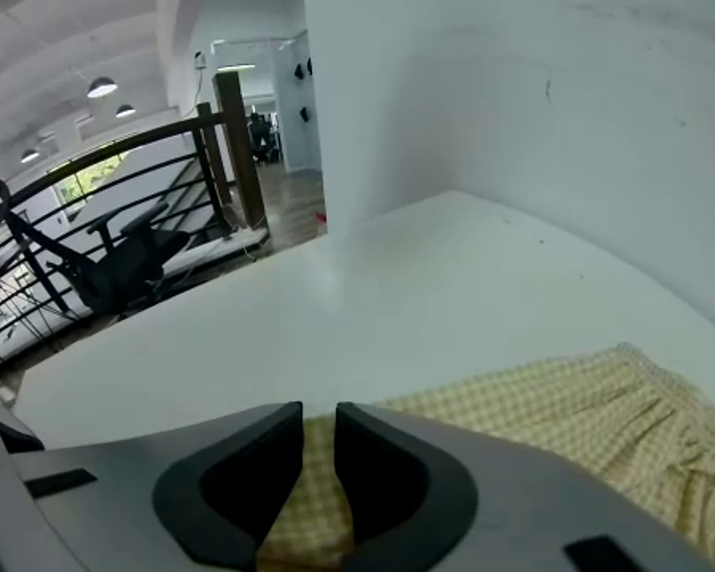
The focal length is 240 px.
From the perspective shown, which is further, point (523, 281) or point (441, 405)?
point (523, 281)

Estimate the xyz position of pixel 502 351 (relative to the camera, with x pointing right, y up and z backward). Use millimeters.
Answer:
(97, -43, -147)

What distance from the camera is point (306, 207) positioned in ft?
8.742

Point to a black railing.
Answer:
(58, 236)

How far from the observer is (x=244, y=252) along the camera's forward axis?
183.3 cm

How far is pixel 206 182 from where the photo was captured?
1.451 m

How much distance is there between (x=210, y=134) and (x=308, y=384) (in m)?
3.118

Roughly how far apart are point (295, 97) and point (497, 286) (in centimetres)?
487.5

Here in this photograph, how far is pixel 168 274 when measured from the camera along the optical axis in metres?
1.457

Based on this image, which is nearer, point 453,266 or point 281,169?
point 453,266

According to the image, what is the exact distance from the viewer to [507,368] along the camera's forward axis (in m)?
0.136

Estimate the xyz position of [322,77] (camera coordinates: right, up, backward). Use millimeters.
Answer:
(-74, 534, -492)

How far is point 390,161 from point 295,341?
0.445 m

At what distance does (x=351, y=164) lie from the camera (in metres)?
0.568

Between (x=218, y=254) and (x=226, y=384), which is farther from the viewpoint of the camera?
(x=218, y=254)

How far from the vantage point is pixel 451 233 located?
26.9 cm

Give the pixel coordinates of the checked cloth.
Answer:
[617, 411]

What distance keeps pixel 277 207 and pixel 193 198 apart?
110.7 cm

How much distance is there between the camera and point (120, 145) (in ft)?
3.018
